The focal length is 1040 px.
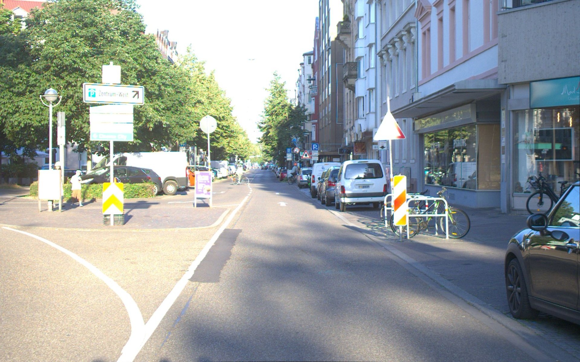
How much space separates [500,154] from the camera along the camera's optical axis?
3370 cm

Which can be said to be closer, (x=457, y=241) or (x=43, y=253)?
(x=43, y=253)

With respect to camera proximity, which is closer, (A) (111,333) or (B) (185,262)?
(A) (111,333)

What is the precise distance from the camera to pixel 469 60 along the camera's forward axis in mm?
36509

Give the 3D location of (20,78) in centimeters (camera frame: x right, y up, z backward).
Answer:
(-1192, 437, -4605)

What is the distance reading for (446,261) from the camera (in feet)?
55.2

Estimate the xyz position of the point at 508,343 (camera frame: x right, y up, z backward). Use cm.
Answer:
(194, -145, -911)

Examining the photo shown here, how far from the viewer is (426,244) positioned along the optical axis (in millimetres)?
20733

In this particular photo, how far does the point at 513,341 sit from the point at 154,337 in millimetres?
3227

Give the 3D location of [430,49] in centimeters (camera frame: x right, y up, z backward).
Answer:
(635, 565, -4601)

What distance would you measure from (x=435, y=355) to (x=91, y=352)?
2828mm

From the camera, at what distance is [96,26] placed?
49.2m

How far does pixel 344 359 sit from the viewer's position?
27.4ft

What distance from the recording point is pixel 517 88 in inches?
1158

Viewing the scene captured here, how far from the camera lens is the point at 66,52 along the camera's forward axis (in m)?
45.2

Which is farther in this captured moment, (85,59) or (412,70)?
(412,70)

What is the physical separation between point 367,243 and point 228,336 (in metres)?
12.2

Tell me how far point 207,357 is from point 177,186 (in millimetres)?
46385

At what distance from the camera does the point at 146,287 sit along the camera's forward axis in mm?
13089

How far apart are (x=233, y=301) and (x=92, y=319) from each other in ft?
6.54

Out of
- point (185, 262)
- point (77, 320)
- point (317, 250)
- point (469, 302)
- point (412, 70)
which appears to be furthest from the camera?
point (412, 70)

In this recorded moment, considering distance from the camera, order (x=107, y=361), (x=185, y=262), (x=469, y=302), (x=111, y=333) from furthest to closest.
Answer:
1. (x=185, y=262)
2. (x=469, y=302)
3. (x=111, y=333)
4. (x=107, y=361)

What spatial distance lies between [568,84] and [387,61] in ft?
120
